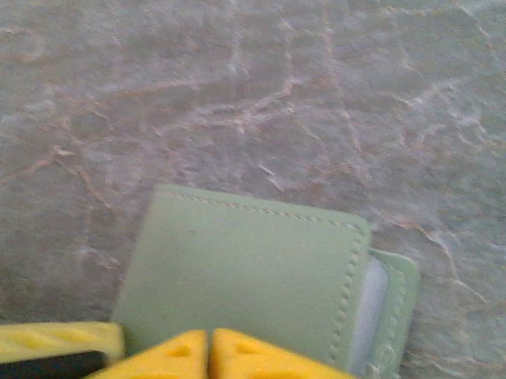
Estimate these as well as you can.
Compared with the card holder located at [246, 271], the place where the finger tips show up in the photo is lower.
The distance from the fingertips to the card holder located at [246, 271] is 22 millimeters.
